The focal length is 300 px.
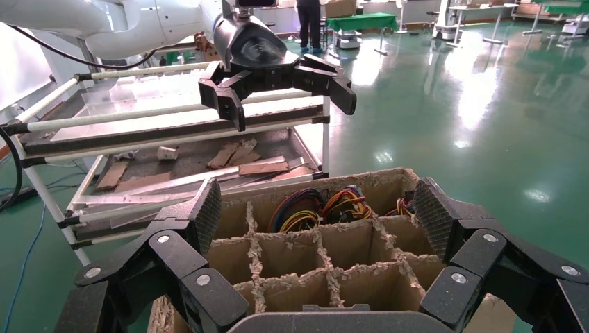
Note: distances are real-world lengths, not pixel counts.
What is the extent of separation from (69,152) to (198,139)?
420 mm

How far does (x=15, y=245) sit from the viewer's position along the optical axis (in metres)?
1.74

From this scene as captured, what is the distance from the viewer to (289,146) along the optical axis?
1742 mm

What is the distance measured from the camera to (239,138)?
6.089ft

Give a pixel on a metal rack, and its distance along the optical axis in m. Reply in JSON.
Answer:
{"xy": [174, 139], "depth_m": 1.095}

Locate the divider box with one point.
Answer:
[326, 256]

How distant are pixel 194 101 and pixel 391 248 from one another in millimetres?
1121

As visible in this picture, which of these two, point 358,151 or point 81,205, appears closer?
point 81,205

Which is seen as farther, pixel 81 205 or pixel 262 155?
pixel 262 155

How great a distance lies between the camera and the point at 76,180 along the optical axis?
2288mm

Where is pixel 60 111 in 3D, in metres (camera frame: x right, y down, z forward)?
(-0.968, -0.240, 1.229)

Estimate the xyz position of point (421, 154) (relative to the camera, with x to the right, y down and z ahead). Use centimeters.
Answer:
(99.3, -12.4, 241.6)

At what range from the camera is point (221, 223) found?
1.651ft

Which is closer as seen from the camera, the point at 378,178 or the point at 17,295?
the point at 378,178

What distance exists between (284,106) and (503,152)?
2.06 m

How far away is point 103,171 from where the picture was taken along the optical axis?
159.6cm

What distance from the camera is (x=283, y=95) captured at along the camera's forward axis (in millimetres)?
1103

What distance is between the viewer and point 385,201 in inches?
21.81

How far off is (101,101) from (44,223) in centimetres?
114.4
